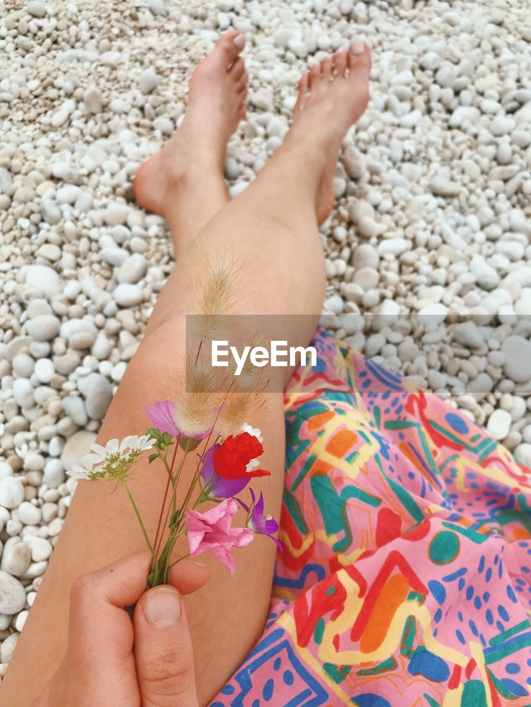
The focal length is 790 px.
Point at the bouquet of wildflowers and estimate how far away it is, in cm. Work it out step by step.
Location: (198, 441)
Edge pixels: (167, 582), (218, 263)
Span in pixels = sqrt((218 - 167)^2 + (582 - 263)^2) = 323 px
Physical span ≈ 16.0 cm
Distance from the camera = focal length * physical span / span in pixels = 790 * 16.0 / 323 = 39.1 cm
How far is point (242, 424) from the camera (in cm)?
40.4
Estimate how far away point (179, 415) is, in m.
0.391
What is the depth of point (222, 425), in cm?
39.7
